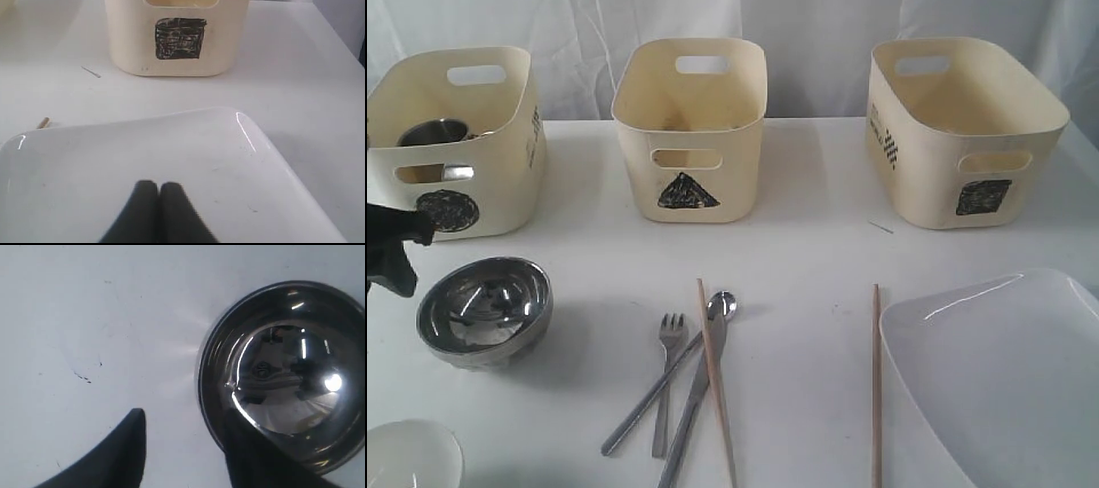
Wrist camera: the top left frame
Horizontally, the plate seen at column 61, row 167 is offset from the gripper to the left.
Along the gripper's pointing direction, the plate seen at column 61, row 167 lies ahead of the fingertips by 8.5in.
